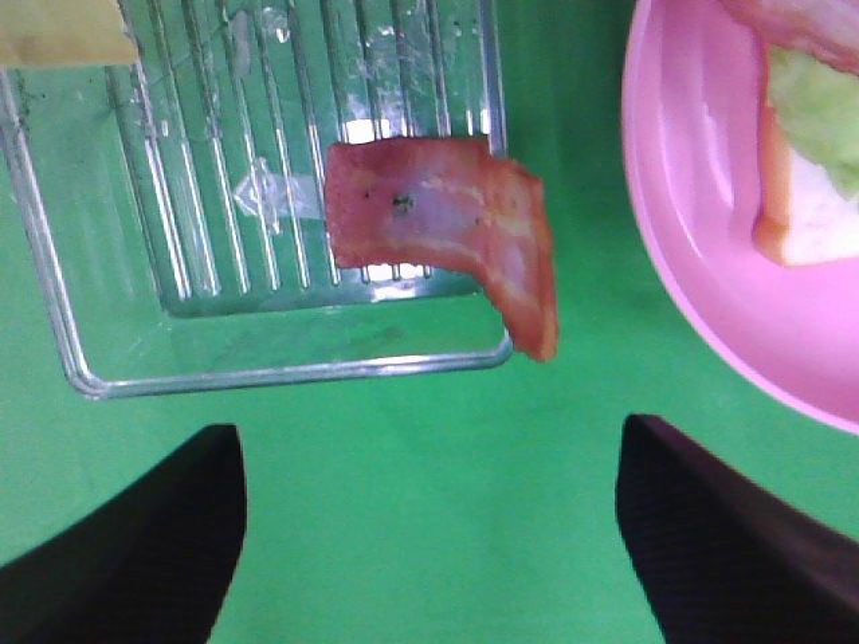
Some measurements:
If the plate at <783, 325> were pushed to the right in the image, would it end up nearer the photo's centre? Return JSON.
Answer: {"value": "no"}
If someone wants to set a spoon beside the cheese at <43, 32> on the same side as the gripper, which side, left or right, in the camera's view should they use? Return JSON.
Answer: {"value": "right"}
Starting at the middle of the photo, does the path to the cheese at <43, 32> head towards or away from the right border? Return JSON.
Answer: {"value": "away from"}
